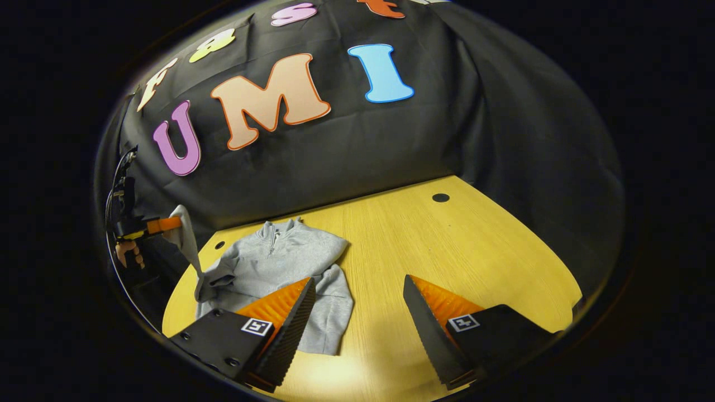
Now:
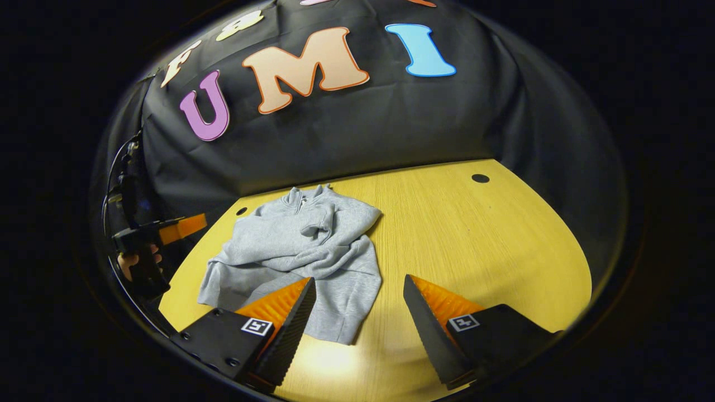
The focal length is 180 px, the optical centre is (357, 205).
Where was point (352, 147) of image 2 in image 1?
[317, 179]
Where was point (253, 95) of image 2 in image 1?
[222, 129]
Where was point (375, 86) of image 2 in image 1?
[336, 117]
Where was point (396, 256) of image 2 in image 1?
[365, 280]
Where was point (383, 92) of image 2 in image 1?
[345, 121]
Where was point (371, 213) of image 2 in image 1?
[339, 243]
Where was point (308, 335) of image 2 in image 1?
[299, 354]
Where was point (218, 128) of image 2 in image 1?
[190, 163]
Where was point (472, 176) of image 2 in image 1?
[433, 196]
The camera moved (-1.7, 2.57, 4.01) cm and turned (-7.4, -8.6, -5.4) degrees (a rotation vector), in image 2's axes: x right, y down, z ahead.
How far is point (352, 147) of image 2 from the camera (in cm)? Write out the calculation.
In image 1: (317, 179)
Lens distortion: too large to triangulate
Estimated depth ≈ 57.7 cm
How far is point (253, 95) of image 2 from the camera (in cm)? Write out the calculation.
In image 1: (222, 129)
Lens distortion: too large to triangulate
Estimated depth ≈ 43.3 cm
